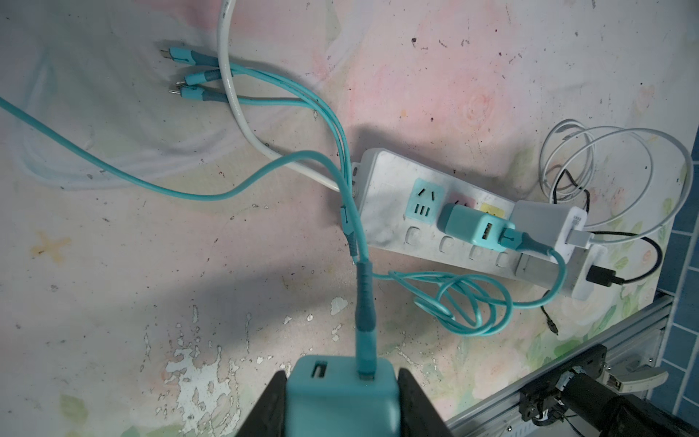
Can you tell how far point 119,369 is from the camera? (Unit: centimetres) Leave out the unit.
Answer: 20.6
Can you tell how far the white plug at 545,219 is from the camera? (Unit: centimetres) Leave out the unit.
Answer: 23.0
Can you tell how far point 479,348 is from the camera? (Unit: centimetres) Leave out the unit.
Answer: 35.1
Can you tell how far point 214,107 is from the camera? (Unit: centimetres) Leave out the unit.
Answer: 17.9
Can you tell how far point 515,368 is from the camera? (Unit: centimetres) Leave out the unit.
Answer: 39.4
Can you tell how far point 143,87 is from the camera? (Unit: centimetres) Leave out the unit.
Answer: 16.4
